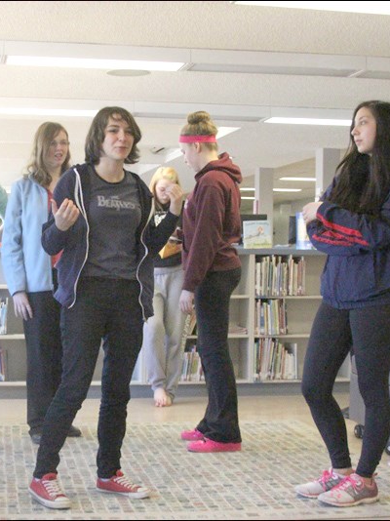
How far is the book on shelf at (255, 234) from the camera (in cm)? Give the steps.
Endpoints: (242, 234), (272, 234)
Real size ≈ 23.1 cm
Size in the image = 272 - 242 = 30 px
Focal length ≈ 760 px
Depth = focal length * real size / size in the image = 760 * 23.1 / 30 = 585.2 cm
